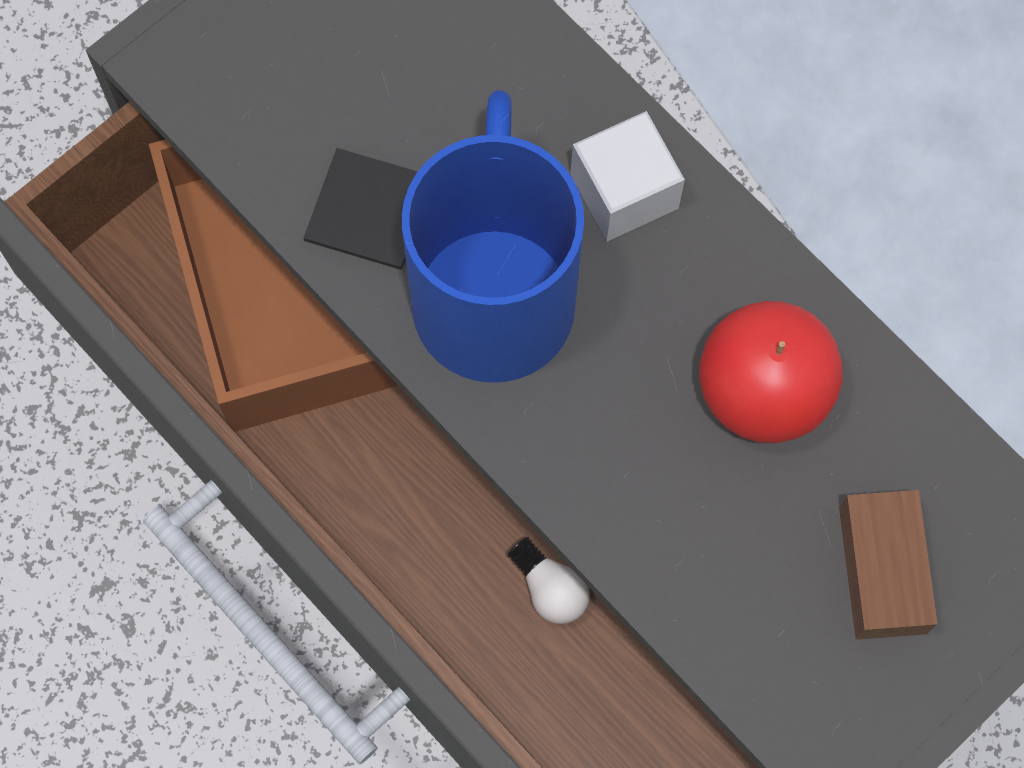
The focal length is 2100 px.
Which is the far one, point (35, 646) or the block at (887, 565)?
point (35, 646)

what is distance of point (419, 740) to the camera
109.9 centimeters

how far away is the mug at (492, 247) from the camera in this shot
92.9 centimeters

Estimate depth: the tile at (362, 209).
93.5 centimeters

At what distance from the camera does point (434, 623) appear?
99.2 centimeters

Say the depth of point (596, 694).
98.2 centimeters

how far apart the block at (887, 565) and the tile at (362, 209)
27.8 centimeters

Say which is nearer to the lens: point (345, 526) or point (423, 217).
point (423, 217)

